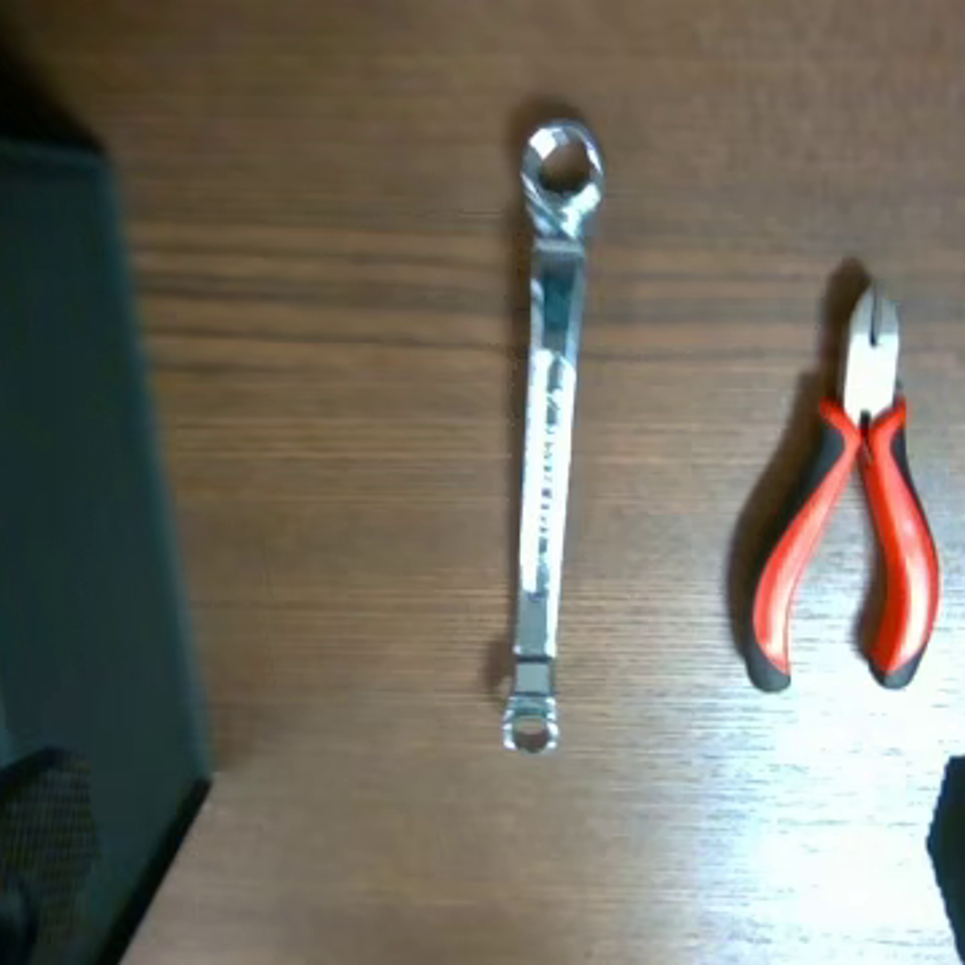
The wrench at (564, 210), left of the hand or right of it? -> right
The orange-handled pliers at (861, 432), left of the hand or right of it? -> right
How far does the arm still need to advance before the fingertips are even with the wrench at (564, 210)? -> about 14.0 cm
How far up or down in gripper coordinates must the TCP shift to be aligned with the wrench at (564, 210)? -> up: 4.4 cm
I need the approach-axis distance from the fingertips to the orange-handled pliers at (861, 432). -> about 13.3 cm
